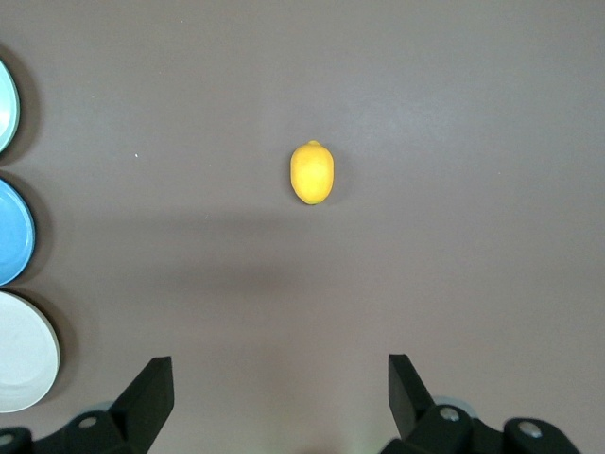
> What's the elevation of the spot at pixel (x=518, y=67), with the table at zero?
It's 0.0 cm up.
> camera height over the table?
The camera is at 56.9 cm.
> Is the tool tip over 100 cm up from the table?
No
